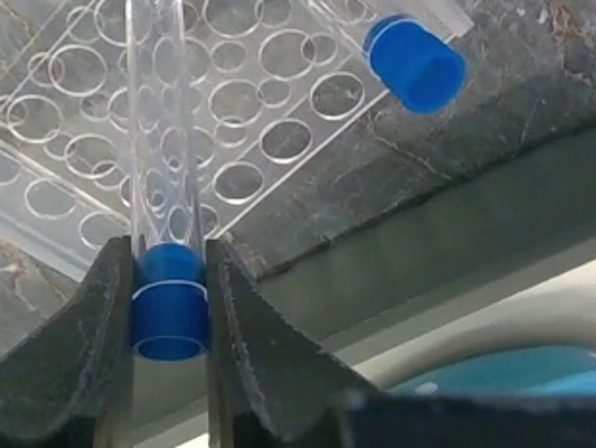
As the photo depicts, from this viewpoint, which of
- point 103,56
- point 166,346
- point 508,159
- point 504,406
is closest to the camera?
point 504,406

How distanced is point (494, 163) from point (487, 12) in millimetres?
57

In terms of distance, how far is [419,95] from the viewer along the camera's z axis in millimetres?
133

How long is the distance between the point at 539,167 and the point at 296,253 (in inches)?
3.46

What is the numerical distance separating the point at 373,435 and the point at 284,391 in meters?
0.042

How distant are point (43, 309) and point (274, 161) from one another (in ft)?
0.361

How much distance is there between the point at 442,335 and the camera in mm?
269

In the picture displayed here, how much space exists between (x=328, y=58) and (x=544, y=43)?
6.9cm

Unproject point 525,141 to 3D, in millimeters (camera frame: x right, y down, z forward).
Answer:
(75, -28, 266)

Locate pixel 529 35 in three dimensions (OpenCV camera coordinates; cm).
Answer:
(7.0, -5.8, 23.8)

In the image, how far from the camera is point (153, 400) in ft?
0.850

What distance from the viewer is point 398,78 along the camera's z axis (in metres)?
0.133

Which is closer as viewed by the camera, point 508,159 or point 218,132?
point 218,132

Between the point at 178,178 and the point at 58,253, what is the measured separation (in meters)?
0.141

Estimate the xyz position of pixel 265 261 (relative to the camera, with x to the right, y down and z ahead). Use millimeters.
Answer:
(-13, 14, 284)

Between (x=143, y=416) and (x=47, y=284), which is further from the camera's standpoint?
(x=47, y=284)

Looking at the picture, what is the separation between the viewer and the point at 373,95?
241mm

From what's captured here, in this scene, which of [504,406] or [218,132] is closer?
[504,406]

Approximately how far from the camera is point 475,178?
0.866 ft

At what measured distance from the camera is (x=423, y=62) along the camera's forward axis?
12.9 cm

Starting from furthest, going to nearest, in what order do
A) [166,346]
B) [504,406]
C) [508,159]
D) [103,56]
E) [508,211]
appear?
[508,159] > [508,211] > [103,56] > [166,346] > [504,406]

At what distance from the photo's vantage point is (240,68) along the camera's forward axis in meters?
0.221

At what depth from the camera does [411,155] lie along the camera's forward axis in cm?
26.1
